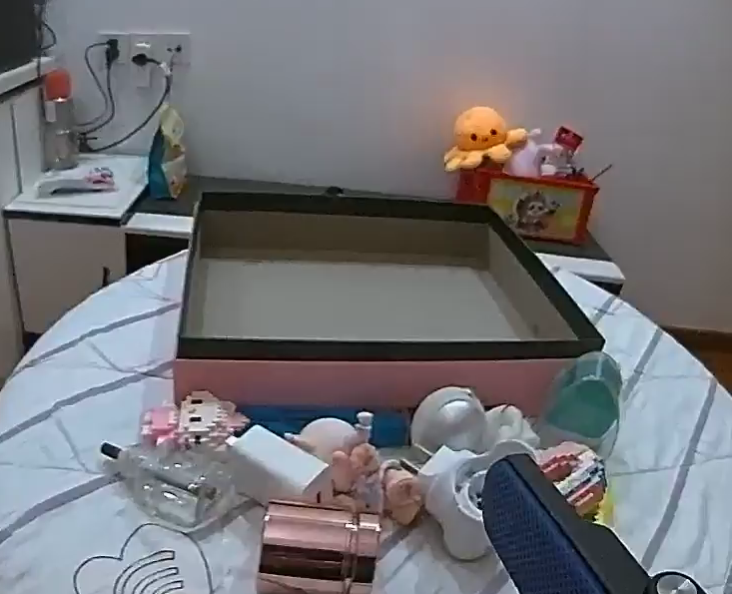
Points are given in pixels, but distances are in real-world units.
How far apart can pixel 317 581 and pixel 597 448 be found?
0.721 feet

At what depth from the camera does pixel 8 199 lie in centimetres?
122.7

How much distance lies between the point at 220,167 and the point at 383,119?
45.4 centimetres

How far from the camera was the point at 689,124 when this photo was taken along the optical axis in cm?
158.8

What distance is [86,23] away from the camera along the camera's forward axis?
137.1 cm

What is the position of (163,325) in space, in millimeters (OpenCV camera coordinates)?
(-149, 22, 439)

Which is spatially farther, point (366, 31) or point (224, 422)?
point (366, 31)

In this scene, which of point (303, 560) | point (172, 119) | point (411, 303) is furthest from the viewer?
point (172, 119)

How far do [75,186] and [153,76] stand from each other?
1.192ft

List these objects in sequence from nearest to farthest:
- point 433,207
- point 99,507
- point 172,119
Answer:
point 99,507
point 433,207
point 172,119

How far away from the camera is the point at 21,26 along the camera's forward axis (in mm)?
1224

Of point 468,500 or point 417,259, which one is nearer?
point 468,500

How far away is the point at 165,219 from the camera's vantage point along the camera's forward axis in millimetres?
1319

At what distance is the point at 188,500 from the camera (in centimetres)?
29.3

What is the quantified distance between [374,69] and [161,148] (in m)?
0.57

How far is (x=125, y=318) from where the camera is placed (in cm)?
43.5

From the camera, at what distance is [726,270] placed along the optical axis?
5.965 feet

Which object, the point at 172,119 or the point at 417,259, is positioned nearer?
the point at 417,259

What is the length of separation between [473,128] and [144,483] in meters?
1.29

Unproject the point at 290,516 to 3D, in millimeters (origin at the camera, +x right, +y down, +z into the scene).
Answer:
(-30, 96, 256)

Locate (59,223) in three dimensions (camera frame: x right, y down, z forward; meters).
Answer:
(-0.673, -0.165, 1.236)

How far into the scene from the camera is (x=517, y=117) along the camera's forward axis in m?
1.57

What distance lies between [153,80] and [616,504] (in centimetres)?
147.3
